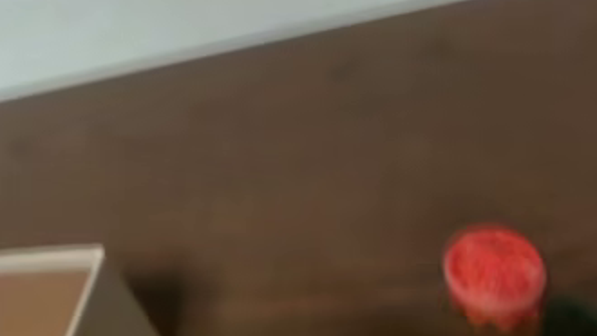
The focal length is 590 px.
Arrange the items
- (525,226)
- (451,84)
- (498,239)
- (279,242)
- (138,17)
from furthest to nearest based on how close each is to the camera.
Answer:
1. (138,17)
2. (451,84)
3. (279,242)
4. (525,226)
5. (498,239)

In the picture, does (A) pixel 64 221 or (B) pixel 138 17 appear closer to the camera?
(A) pixel 64 221

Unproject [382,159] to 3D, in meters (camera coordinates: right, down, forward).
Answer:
(0.062, -0.007, 0.444)

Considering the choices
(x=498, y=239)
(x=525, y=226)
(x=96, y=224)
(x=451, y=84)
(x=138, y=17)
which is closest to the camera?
(x=498, y=239)

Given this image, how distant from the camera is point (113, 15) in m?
0.584

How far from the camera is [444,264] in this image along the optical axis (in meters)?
0.367

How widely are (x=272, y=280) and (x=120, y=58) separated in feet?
1.158

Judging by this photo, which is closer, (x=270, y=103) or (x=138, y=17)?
(x=270, y=103)

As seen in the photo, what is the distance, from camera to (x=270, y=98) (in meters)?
0.532

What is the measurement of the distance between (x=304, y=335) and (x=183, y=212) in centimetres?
14.7

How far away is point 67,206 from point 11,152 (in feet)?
0.421

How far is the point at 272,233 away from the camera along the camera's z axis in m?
0.414

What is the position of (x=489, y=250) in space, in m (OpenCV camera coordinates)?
(0.105, 0.045, 0.337)

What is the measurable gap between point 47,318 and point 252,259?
13.3cm

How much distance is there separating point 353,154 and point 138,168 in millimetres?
186

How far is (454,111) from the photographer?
0.466 m

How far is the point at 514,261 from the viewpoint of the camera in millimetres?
329

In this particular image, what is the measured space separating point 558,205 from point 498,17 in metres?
0.237

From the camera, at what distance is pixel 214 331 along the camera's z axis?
1.200 ft

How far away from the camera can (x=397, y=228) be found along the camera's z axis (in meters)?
0.394

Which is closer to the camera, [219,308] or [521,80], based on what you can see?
[219,308]

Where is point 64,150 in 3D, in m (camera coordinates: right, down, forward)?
(-0.222, -0.016, 0.541)

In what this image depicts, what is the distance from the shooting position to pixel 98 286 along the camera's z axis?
285 mm
